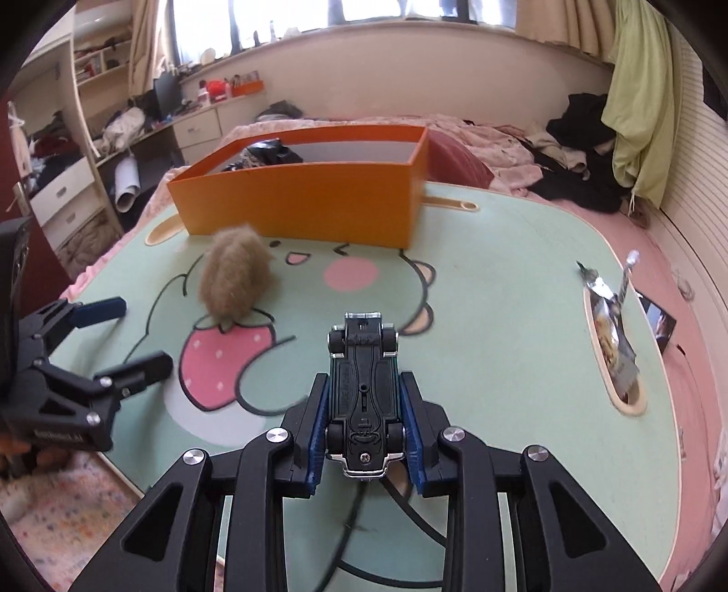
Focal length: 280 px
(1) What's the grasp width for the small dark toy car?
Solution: around 27 millimetres
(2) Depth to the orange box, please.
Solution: around 198 millimetres
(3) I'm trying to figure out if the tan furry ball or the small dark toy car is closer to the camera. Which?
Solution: the small dark toy car
